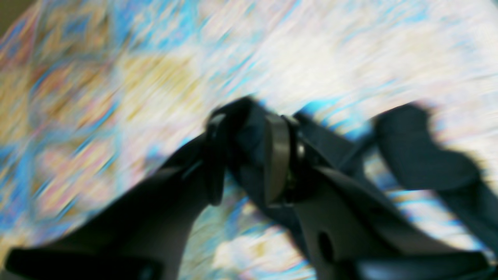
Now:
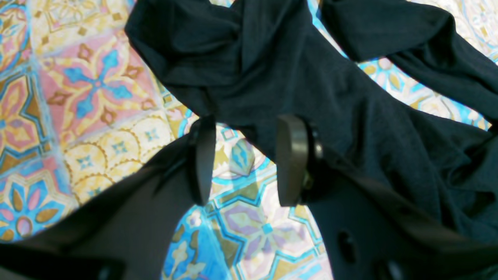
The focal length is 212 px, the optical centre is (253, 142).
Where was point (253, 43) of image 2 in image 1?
hidden
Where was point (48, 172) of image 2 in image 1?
hidden
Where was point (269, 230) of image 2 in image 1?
out of view
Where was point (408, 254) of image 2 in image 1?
on the gripper
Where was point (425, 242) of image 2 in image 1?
on the gripper
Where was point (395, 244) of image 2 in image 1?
on the gripper
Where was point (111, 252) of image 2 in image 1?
on the gripper
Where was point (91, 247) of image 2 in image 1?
on the gripper
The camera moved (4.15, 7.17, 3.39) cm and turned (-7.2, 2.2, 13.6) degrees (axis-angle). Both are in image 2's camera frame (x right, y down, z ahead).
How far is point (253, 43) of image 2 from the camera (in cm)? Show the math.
Same point in image 1: hidden, so can't triangulate
Depth by eye ≈ 20.8 cm
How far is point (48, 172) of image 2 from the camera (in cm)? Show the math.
Same point in image 1: hidden, so can't triangulate
Depth by eye ≈ 17.0 cm
